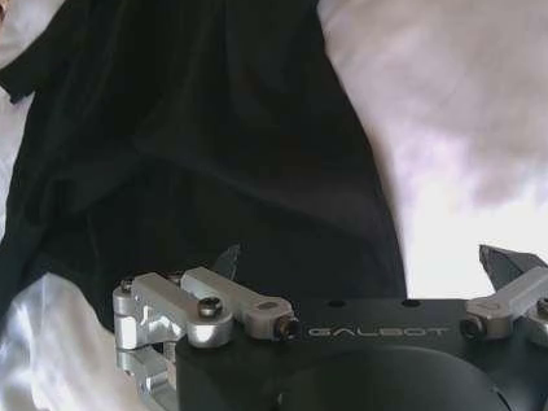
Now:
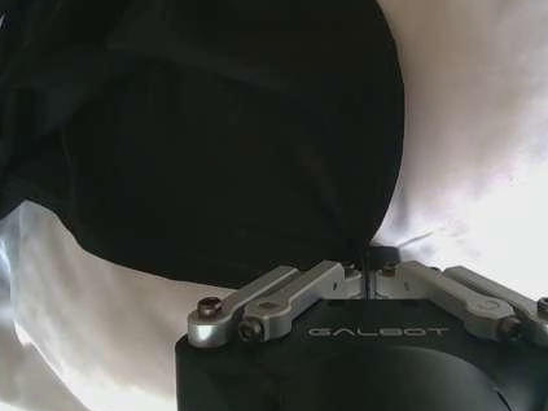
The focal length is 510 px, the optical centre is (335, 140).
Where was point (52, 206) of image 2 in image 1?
[74, 280]
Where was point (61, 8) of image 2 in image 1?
[94, 104]
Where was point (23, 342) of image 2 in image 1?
[39, 407]
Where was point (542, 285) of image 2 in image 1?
hidden
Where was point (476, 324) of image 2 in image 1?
on the gripper
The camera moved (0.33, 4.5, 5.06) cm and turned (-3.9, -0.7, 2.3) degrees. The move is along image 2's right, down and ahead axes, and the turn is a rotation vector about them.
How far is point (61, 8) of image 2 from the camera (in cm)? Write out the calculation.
In image 1: (94, 104)
Lens distortion: small
With the camera's turn undone = (94, 104) rotated by (3.9, 0.7, -2.3) degrees = (98, 79)
Shift in y = 79 − 8 = 71 px
Pixels from centre = 79 − 140 = -61 px
Depth = (focal length × move down − pixels from centre × move ahead) / shift = (510 × 4.5 − (-61) × 5.06) / 71 = (2295 − (-308.66)) / 71 = 2603.66 / 71 = 36.7 cm
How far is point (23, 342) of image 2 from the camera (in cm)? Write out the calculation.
In image 1: (39, 407)
Lens distortion: small
With the camera's turn undone = (39, 407) rotated by (3.9, 0.7, -2.3) degrees = (67, 374)
Shift in x = 67 − 23 = 44 px
Pixels from centre = 67 − 335 = -268 px
Depth = (focal length × move right − pixels from centre × move ahead) / shift = (510 × 0.33 − (-268) × 5.06) / 44 = (168.3 − (-1356.08)) / 44 = 1524.38 / 44 = 34.6 cm
